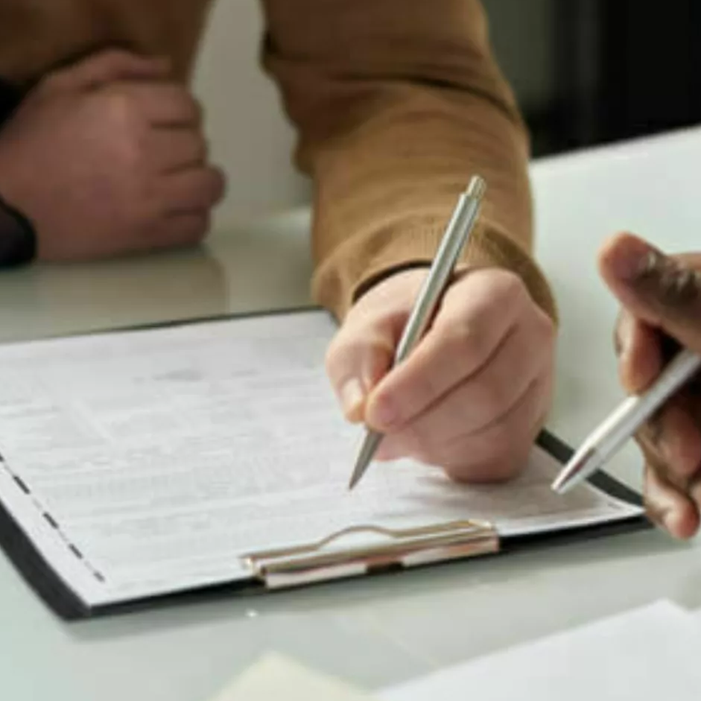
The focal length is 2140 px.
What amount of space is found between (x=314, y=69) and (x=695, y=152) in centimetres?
30

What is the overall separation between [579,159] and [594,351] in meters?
0.38

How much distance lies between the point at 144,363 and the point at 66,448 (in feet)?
0.37

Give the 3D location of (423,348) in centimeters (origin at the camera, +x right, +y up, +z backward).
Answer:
(3, 0, -85)

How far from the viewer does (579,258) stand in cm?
119

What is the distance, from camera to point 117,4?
127 centimetres

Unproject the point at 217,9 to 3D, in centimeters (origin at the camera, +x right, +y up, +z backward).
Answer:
(-14, 37, -229)

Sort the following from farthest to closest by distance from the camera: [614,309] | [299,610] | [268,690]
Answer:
[614,309] → [299,610] → [268,690]

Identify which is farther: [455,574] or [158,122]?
[158,122]

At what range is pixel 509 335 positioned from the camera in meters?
0.87

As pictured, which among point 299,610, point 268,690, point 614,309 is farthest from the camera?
point 614,309

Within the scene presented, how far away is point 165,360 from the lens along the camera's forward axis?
997 millimetres

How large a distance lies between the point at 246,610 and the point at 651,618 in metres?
0.14

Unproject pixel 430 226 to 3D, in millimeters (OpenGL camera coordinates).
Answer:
(39, 60, -1037)

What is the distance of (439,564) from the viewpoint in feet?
2.63

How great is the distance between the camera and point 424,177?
3.69 ft

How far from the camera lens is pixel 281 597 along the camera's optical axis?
0.78 meters

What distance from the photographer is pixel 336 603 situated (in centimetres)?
77

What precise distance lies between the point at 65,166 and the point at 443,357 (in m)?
0.41

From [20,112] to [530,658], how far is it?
2.13 ft

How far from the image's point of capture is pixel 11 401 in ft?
3.11

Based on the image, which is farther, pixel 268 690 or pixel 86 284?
pixel 86 284

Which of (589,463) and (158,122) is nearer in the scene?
(589,463)
